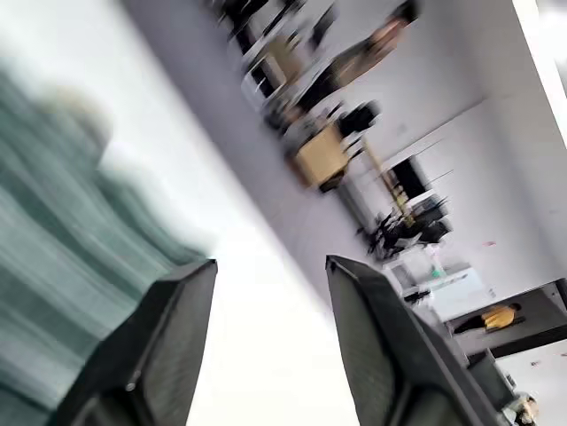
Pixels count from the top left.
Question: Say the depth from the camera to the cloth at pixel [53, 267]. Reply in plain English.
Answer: Seen from the camera, the cloth at pixel [53, 267] lies at a depth of 16.9 cm.

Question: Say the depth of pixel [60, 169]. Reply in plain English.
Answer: Seen from the camera, pixel [60, 169] lies at a depth of 20.4 cm.

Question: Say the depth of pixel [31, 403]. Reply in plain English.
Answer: Seen from the camera, pixel [31, 403] lies at a depth of 13.3 cm.

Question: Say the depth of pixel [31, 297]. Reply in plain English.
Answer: Seen from the camera, pixel [31, 297] lies at a depth of 15.3 cm.

